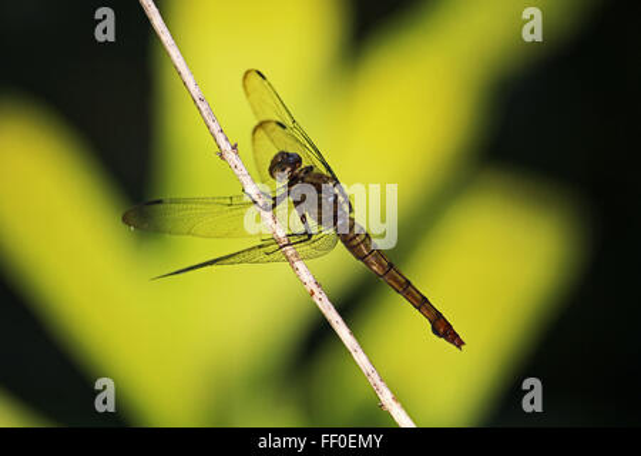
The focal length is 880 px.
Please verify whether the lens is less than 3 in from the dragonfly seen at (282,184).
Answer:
No.
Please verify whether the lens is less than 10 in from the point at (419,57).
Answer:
Yes.
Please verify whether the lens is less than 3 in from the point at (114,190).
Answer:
No.
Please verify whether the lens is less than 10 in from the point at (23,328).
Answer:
Yes.
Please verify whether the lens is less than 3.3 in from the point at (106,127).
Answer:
No.
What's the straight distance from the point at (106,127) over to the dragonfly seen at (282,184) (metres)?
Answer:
0.031 m.
